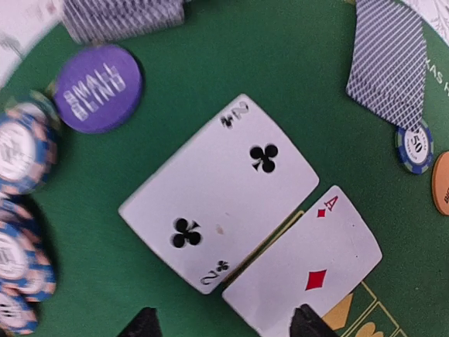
**Question:** How far to the side of the end effector does the orange big blind button at (448,182) lie? No need to be exact. Write numbers in words.
**Answer:** Right by seventeen centimetres.

**Question:** If you want to line up with the purple small blind button at (98,87), is it a left or a right move?
**Answer:** Left.

**Question:** For pointing straight at the orange big blind button at (448,182), is the needed shift up or down in the camera frame?
**Answer:** Up.

**Question:** Which direction, up or down in its own view, must the hand go to point right at the purple small blind button at (98,87)?
**Answer:** Up.

